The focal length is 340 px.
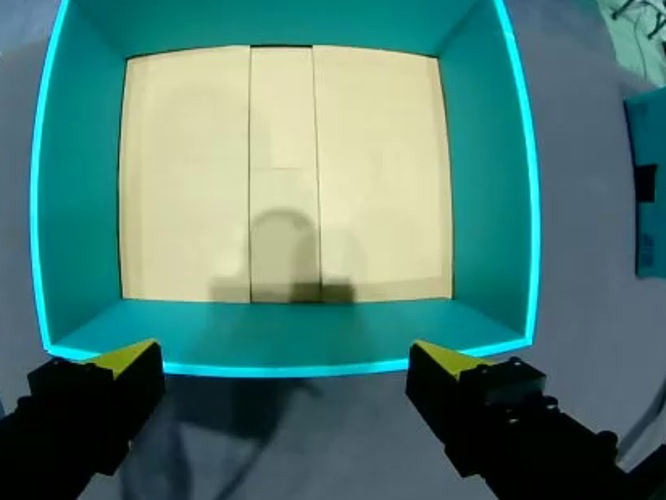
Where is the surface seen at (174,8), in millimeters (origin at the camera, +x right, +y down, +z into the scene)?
(-135, -211, 221)

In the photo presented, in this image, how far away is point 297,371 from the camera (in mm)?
204

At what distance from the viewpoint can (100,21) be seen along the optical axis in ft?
0.672

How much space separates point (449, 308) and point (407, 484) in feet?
0.908

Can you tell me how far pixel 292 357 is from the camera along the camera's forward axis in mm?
218

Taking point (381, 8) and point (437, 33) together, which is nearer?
point (381, 8)

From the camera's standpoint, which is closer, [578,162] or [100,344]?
[100,344]

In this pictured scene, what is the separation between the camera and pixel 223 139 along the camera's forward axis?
1.021 ft

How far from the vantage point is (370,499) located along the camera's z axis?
37.9cm

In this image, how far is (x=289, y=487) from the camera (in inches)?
14.26

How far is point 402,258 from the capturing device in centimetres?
34.5

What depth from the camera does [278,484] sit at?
360mm

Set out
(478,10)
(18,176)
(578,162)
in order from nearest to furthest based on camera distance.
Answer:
(478,10), (18,176), (578,162)

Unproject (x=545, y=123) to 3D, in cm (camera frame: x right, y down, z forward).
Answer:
(28.3, -15.7, 36.1)

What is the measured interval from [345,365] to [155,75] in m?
0.335

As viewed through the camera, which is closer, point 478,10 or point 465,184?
point 478,10

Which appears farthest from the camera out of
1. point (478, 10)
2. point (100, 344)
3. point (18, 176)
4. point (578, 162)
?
point (578, 162)

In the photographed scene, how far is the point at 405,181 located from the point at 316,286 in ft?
0.455

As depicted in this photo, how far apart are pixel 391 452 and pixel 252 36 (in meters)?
0.502

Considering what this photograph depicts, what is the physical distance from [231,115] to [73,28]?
0.182 metres

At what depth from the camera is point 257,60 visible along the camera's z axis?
12.06 inches

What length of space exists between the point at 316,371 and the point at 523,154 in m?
0.212

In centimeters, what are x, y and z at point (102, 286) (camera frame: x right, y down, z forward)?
(-21.7, 3.9, 27.0)
